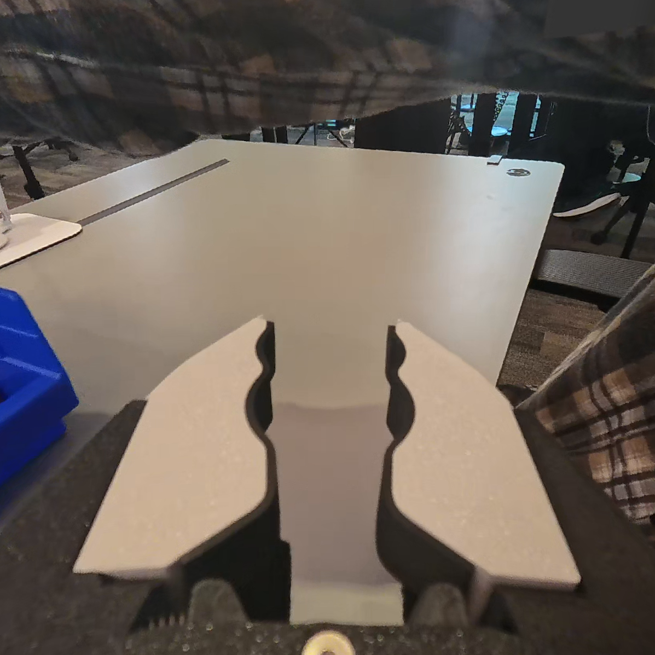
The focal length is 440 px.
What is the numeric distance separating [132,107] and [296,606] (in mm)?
231

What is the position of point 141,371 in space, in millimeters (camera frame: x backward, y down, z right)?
(-352, 37, -149)

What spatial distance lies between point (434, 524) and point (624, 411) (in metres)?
0.156

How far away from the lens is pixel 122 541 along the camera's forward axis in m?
0.063

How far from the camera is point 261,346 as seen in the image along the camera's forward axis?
0.367 ft

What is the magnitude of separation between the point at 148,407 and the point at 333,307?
32.9cm

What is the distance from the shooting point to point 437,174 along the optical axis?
0.733m

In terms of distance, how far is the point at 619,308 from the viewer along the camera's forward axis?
0.797ft

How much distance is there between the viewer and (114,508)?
2.69 inches

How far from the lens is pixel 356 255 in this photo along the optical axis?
50.1 centimetres

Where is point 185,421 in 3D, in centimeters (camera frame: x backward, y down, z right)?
(-8.6, 1.9, -2.8)

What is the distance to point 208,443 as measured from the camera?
8.1cm

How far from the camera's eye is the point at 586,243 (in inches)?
84.24

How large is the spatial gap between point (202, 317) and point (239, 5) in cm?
28.9

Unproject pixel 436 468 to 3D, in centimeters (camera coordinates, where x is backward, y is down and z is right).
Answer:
(-7.7, 2.6, 1.9)

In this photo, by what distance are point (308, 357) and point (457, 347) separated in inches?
4.72

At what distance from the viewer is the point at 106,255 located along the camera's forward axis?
545 millimetres
